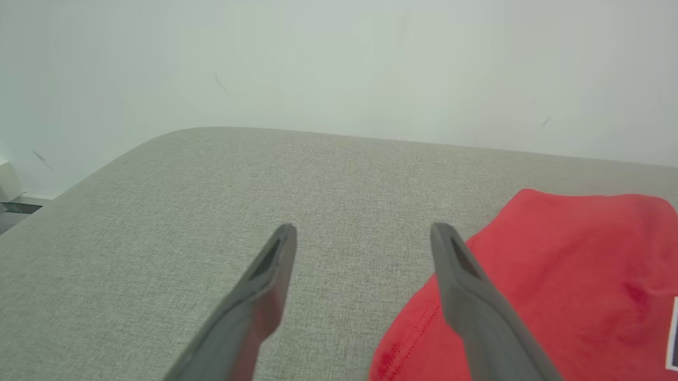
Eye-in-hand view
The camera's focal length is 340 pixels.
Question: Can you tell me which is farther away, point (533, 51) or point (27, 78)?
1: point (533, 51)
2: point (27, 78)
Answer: 2

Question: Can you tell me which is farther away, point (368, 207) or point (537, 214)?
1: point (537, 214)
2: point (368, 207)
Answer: 2

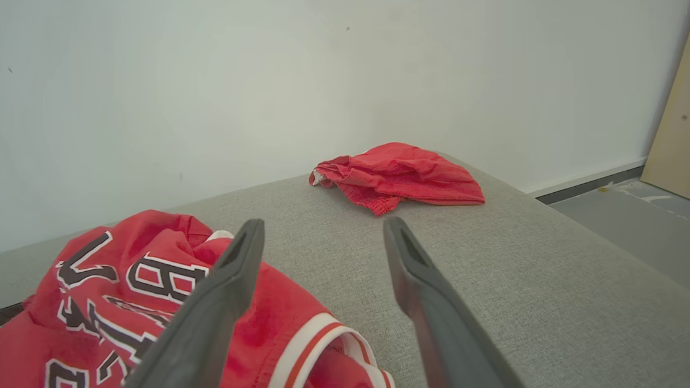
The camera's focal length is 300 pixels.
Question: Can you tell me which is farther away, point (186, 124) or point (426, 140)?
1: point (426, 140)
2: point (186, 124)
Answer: 1

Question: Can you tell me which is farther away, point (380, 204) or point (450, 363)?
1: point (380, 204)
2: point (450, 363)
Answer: 1

